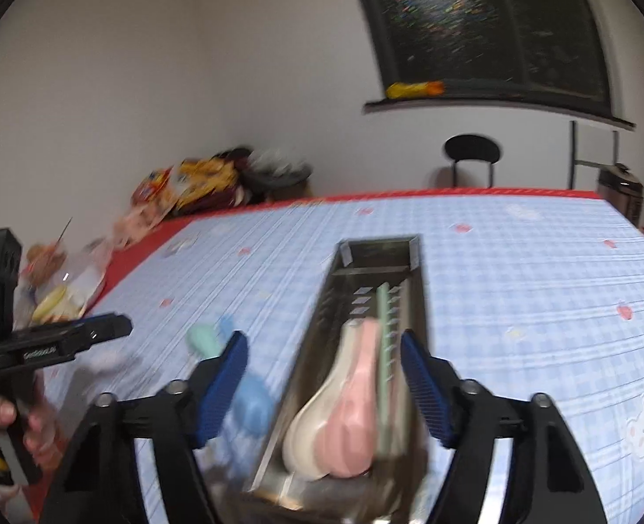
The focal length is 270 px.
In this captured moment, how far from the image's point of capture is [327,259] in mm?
374

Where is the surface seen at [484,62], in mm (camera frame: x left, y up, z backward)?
(-777, 953, -843)

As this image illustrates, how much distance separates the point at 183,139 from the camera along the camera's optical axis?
1.03m

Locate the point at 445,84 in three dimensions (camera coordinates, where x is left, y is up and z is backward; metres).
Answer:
(-0.577, 0.830, -0.968)

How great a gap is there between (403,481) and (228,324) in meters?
0.23

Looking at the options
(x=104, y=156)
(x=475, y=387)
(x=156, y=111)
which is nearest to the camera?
(x=475, y=387)

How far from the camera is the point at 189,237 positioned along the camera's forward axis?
0.59m

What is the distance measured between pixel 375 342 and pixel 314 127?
3.979ft

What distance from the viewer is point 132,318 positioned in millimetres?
351

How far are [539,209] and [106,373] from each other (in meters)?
0.72

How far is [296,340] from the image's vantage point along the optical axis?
0.26 m

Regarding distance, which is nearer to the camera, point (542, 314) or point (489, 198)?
point (542, 314)

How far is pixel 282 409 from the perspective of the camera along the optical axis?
0.15 metres

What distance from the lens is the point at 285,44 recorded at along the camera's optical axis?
3.221 feet

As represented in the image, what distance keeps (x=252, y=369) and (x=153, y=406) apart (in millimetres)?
183

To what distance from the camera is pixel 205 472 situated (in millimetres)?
145

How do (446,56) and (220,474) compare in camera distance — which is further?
(446,56)

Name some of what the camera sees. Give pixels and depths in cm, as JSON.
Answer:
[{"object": "white spoon", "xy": [320, 410], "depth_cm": 16.5}, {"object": "pink spoon", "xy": [359, 410], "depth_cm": 16.3}, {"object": "pale green stick", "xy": [384, 366], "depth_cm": 19.5}, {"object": "long steel tray", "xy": [416, 287], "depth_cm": 22.6}]
